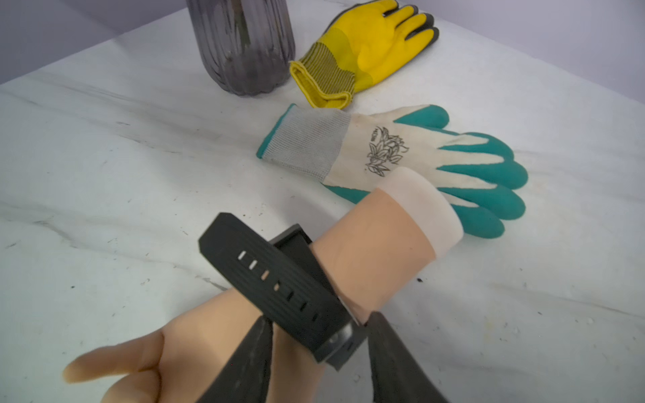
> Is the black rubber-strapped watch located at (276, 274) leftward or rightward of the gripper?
To line up with the black rubber-strapped watch located at (276, 274), the gripper must shift left.
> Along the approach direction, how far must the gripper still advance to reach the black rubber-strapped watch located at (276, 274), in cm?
The approach depth from the fingertips to the black rubber-strapped watch located at (276, 274) is about 1.1 centimetres.
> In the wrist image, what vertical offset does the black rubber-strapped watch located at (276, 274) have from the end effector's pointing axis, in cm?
For the arm to point straight at the black rubber-strapped watch located at (276, 274), its up/down shift in the gripper's own frame is 1.6 centimetres up.
